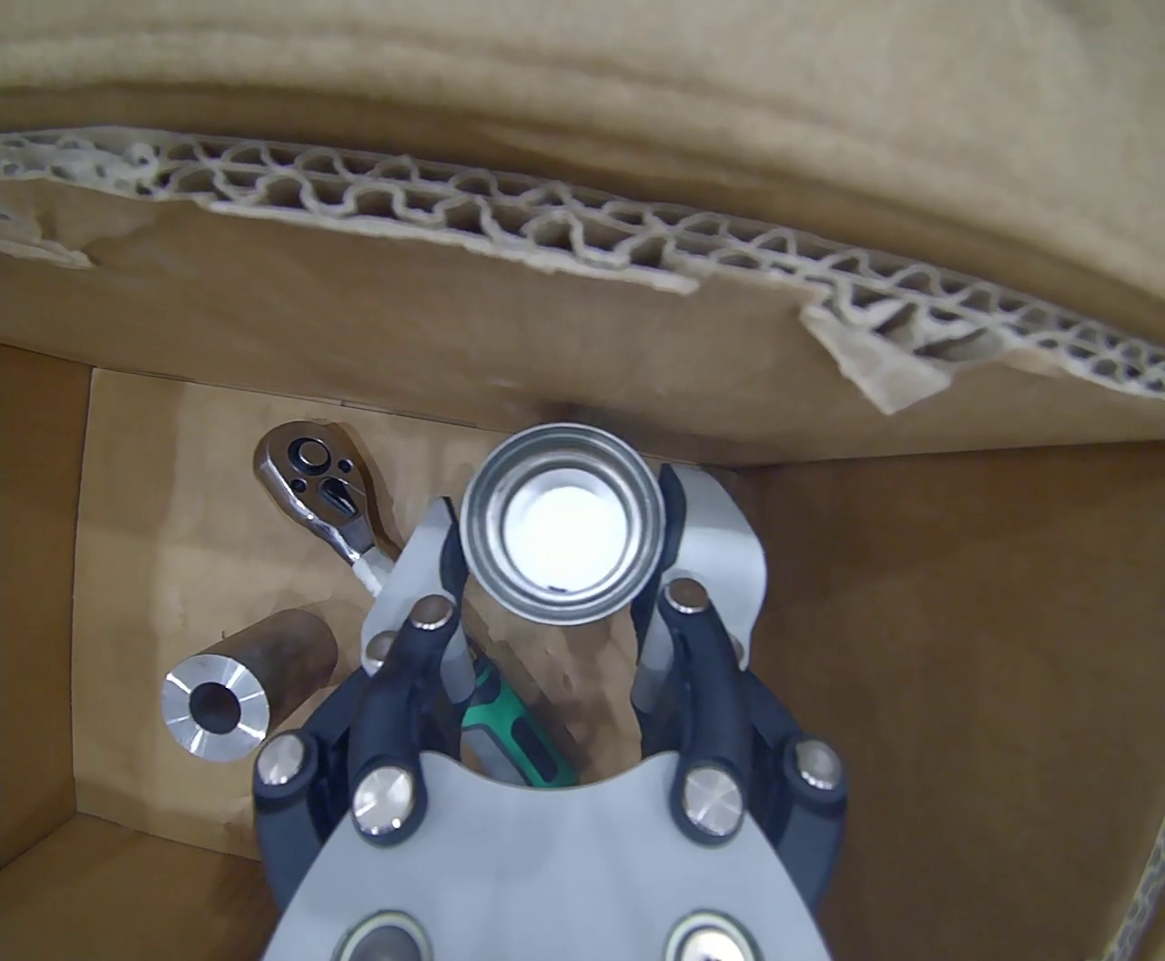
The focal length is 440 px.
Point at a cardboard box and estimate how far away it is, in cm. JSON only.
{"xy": [912, 684], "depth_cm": 9.3}
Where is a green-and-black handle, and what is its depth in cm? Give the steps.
Position in the image: (512, 727)
Opposite edges: (478, 757), (533, 715)
Apparent size = sqrt((533 - 478)^2 + (757 - 715)^2) = 69 px
Actual size: about 2.5 cm
Distance from the camera = focal length * actual size / apparent size = 440 * 2.5 / 69 = 15.9 cm
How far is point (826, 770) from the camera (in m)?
0.066
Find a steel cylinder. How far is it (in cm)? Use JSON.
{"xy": [218, 703], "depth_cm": 14.6}
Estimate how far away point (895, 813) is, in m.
0.090
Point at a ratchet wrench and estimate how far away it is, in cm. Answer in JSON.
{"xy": [315, 468], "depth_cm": 16.4}
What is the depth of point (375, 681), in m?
0.076
